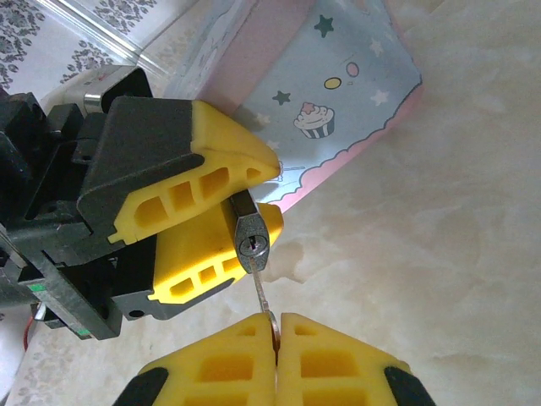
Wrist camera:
The distance between the camera and the spot at pixel (352, 46) comes out to 136mm.
Along the optical axis, the spot at pixel (301, 208) is offset behind the spot at pixel (310, 122) by 68mm.
Measured in 3D, the distance from the tiny grey padlock located at (252, 241) to the spot at pixel (453, 123) is 125mm.
The straight-line distance between the spot at pixel (25, 294) and the spot at pixel (432, 244) is 169mm.
